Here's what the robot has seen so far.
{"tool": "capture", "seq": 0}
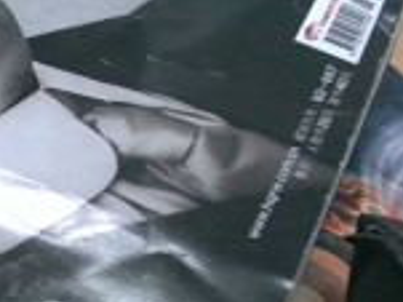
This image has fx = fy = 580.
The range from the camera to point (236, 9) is 15.9 centimeters.
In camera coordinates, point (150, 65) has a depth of 14.8 centimeters.
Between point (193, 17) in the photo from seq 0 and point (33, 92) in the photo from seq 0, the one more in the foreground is point (33, 92) in the photo from seq 0.
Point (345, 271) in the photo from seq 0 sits 10.5 centimeters from the camera.
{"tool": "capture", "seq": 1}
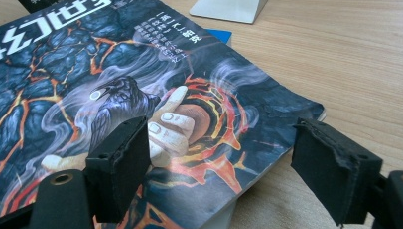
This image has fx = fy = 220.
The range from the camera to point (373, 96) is 15.8 centimeters.
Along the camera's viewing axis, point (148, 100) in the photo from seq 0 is 14.0 centimeters out.
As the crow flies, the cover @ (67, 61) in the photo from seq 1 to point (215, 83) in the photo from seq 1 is 11.6 centimeters.
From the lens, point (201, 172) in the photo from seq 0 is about 12.9 centimeters away.
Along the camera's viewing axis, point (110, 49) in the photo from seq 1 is 15.9 centimeters out.
